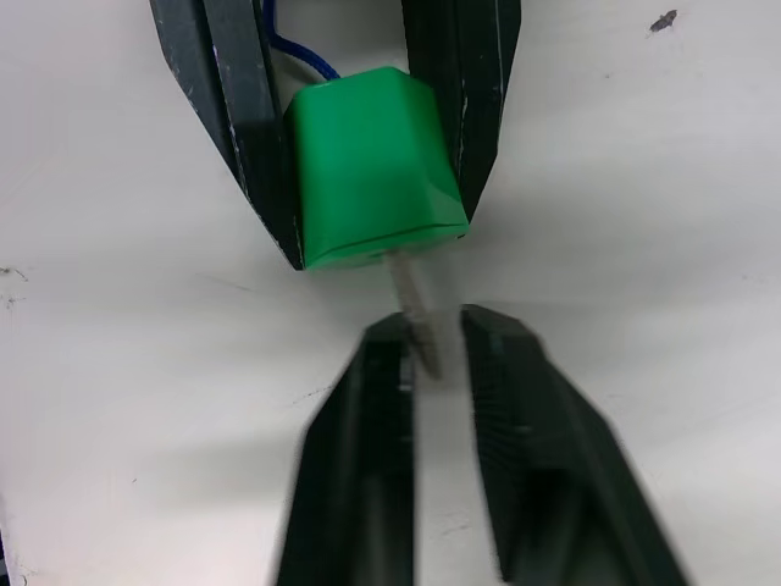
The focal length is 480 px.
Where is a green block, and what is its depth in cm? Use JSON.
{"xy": [375, 173], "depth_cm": 8.0}
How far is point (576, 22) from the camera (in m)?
0.104
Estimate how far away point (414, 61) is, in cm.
9.7
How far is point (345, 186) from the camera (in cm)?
8.1
